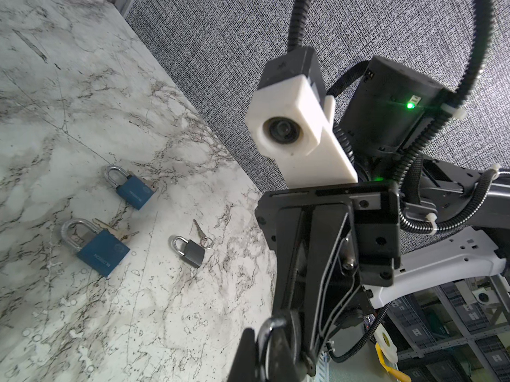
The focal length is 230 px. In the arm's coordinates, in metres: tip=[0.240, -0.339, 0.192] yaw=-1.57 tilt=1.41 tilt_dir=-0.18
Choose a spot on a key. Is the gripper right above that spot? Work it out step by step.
Key: pixel (201, 233)
Where the gripper would land: below the image
Gap right in the image ≈ 0.066 m
Gap up in the image ≈ 0.229 m
Image right, in the arm's axes = (cos(yaw), sin(yaw)) = (cos(-1.57), sin(-1.57)) = (0.001, -1.000)
Image up, in the arm's axes = (-sin(yaw), cos(yaw)) = (1.000, 0.001)
Move = gap right × image right + gap up × image up = 0.066 × (0.001, -1.000) + 0.229 × (1.000, 0.001) = (0.229, -0.066) m
Target = tip + move = (0.240, -0.339) + (0.229, -0.066) = (0.469, -0.405) m
Distance to move = √(0.229² + (-0.066)²) = 0.238 m
Lined up (within 0.02 m)? 0.238 ≥ 0.02, so no
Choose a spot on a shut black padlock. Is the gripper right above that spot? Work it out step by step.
Shut black padlock: pixel (190, 251)
Where the gripper would land: below the image
Gap right in the image ≈ 0.050 m
Gap up in the image ≈ 0.178 m
Image right, in the arm's axes = (cos(yaw), sin(yaw)) = (cos(-1.57), sin(-1.57)) = (0.001, -1.000)
Image up, in the arm's axes = (-sin(yaw), cos(yaw)) = (1.000, 0.001)
Move = gap right × image right + gap up × image up = 0.050 × (0.001, -1.000) + 0.178 × (1.000, 0.001) = (0.178, -0.050) m
Target = tip + move = (0.240, -0.339) + (0.178, -0.050) = (0.418, -0.389) m
Distance to move = √(0.178² + (-0.050)²) = 0.185 m
Lined up (within 0.02 m)? 0.185 ≥ 0.02, so no
